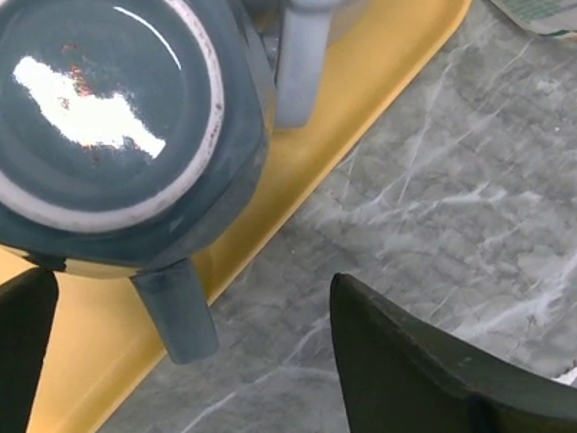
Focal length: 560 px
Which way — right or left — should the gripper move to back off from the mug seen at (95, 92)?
right
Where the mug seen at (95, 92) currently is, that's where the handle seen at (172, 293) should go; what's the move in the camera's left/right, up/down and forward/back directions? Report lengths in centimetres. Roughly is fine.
1 left; 4 up; 4 back
